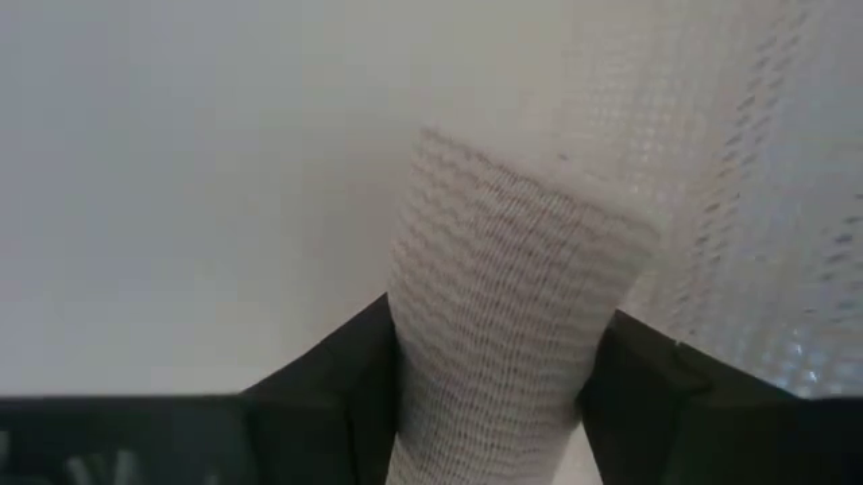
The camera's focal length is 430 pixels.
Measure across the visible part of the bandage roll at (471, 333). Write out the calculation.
Physical size ≈ 4.0 cm
Endpoints: (389, 298), (583, 382)
Size in pixels = sqrt((583 - 389)^2 + (382 - 298)^2) = 211 px
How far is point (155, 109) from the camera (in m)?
0.106
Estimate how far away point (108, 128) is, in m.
0.104
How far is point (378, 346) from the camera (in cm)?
7.4
